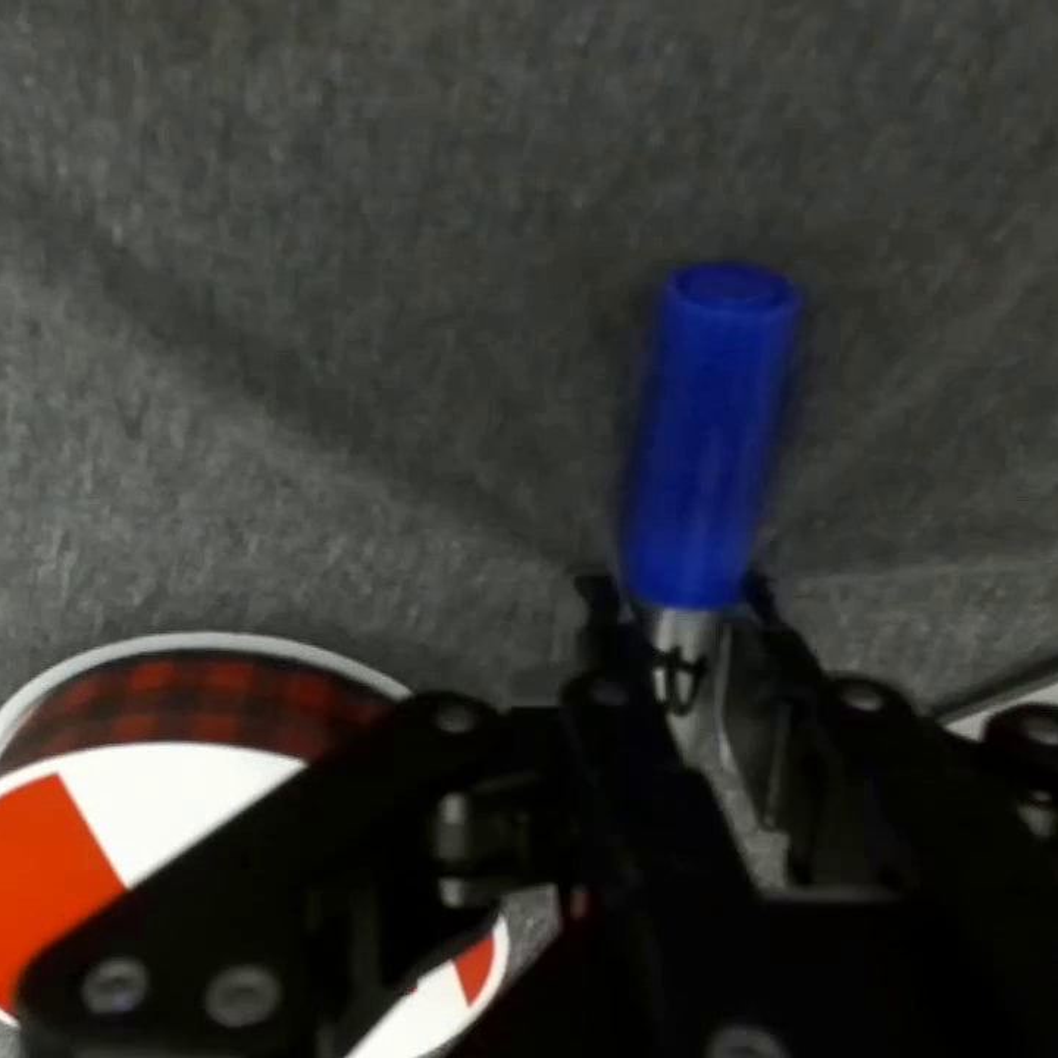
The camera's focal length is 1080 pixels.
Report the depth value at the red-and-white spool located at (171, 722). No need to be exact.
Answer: About 16 cm.
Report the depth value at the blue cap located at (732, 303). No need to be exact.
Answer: About 13 cm.
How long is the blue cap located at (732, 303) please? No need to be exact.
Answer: Maybe 5 cm.
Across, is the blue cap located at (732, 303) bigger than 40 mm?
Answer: nope
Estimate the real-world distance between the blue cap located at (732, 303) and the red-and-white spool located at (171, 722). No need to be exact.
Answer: I'd say 10 cm.
